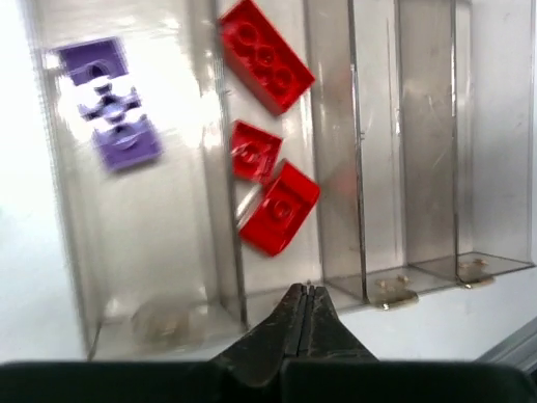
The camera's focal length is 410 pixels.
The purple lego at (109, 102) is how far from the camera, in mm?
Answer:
216mm
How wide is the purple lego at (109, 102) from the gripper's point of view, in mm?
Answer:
30mm
